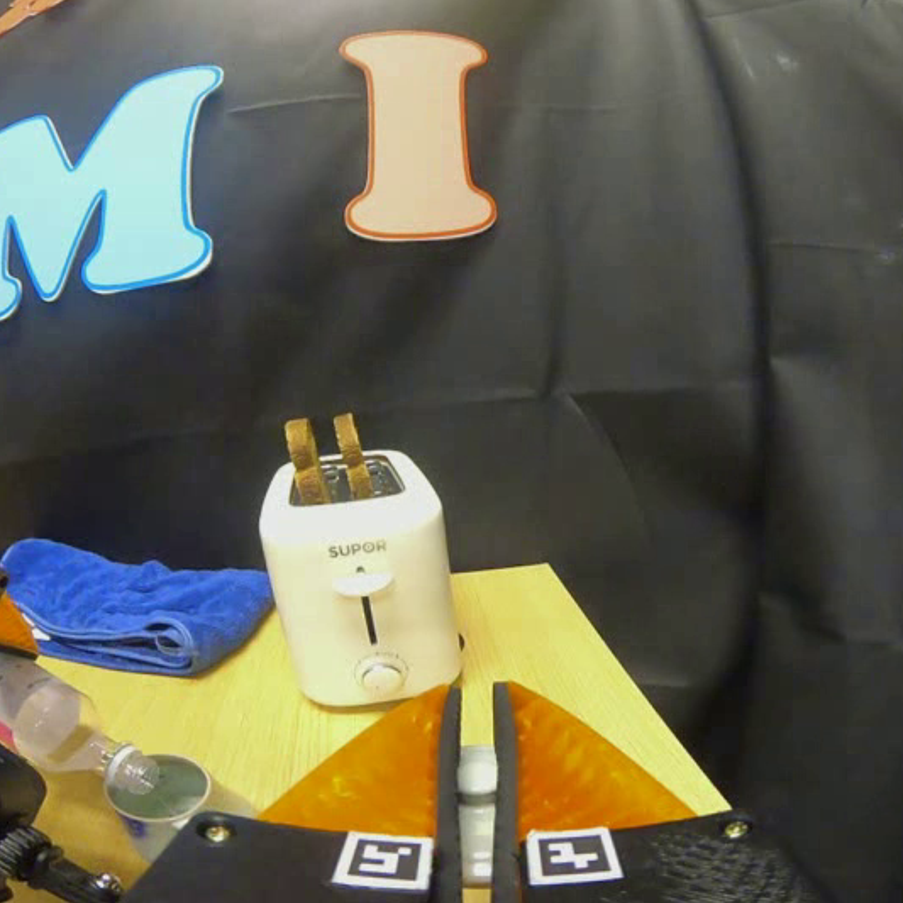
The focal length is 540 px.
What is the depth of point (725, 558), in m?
0.538
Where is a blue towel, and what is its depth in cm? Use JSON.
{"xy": [132, 617], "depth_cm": 43.0}
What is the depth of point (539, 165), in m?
0.535
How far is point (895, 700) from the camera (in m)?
0.331
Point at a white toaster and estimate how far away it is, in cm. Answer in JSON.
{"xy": [358, 563], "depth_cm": 33.5}
